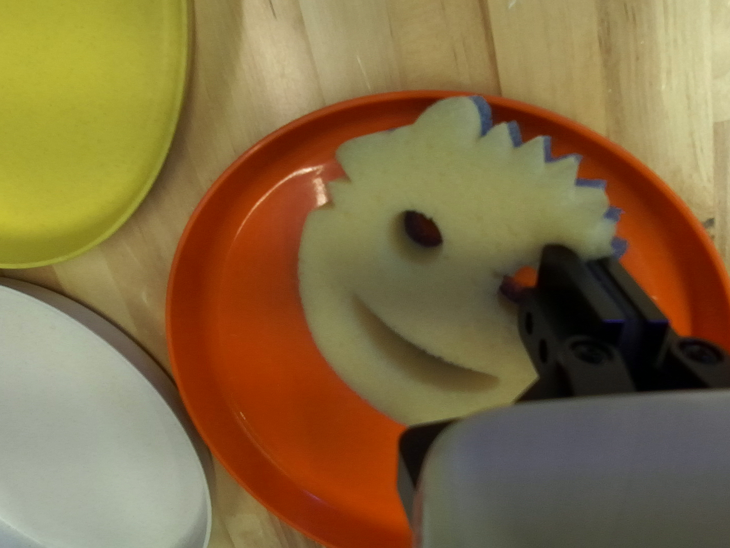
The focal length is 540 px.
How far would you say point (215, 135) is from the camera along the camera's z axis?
0.243 metres

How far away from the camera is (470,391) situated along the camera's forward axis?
0.574 feet

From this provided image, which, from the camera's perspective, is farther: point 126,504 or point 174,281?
point 126,504

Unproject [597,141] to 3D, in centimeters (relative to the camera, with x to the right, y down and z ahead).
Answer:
(7.8, -4.4, 18.4)

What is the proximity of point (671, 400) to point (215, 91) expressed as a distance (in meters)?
0.213

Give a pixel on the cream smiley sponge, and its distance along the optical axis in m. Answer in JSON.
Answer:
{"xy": [480, 172], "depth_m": 0.149}

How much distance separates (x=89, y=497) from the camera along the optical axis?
363mm

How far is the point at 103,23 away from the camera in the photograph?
0.758 feet

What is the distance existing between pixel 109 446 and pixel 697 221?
13.28 inches

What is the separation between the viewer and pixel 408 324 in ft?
0.573

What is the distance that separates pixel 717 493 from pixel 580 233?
0.089 metres

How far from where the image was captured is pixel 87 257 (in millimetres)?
286

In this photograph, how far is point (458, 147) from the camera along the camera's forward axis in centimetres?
14.9

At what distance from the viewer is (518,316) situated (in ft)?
0.506

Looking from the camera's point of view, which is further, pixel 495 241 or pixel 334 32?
pixel 334 32

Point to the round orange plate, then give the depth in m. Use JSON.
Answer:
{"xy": [225, 304], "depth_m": 0.272}

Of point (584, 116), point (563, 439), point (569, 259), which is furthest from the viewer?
point (584, 116)

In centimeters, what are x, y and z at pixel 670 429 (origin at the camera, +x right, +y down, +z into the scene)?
(4.2, 2.1, 7.4)

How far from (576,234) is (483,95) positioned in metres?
0.076
